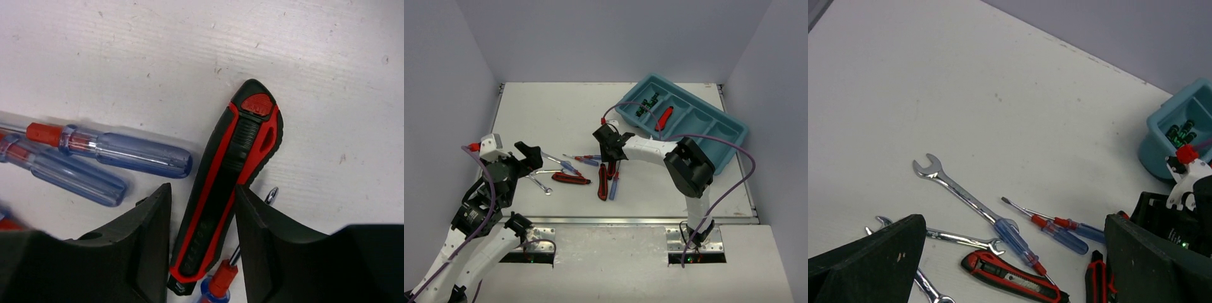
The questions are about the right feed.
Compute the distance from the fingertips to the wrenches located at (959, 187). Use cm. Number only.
30.1
